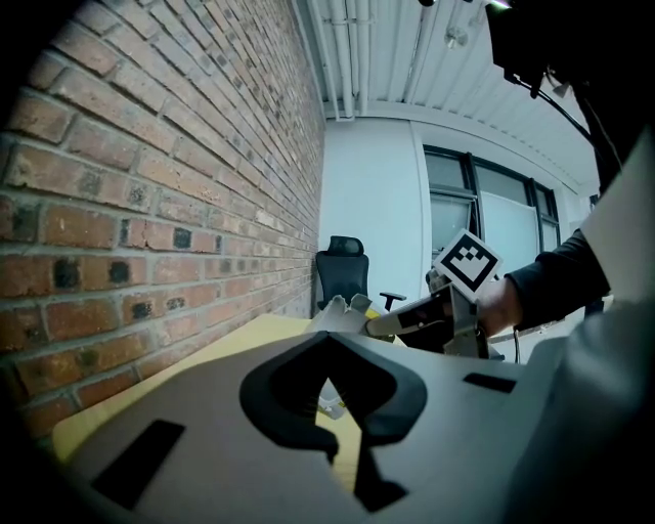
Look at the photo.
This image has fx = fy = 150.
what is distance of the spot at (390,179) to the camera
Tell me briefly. The depth of the spot at (390,179) is 1.45 metres.
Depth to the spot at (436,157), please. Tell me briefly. Seen from the camera, the spot at (436,157) lies at a depth of 1.73 metres.
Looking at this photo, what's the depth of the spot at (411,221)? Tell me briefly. The spot at (411,221) appears at a camera distance of 1.42 metres.
